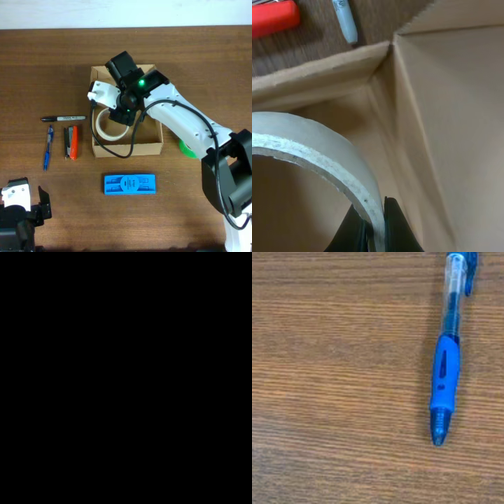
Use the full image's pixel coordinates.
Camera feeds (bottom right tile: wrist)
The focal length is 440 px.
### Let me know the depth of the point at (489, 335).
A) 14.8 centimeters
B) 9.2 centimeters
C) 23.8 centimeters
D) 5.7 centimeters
C

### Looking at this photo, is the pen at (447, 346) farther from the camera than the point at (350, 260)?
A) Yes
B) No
B

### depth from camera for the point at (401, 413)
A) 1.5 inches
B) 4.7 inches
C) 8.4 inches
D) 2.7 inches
C

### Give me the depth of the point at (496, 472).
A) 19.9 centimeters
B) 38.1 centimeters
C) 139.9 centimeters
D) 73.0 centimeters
A

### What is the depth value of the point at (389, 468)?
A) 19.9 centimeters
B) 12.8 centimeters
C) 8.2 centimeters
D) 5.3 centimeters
A

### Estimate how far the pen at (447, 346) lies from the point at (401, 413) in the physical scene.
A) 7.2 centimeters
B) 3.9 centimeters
B

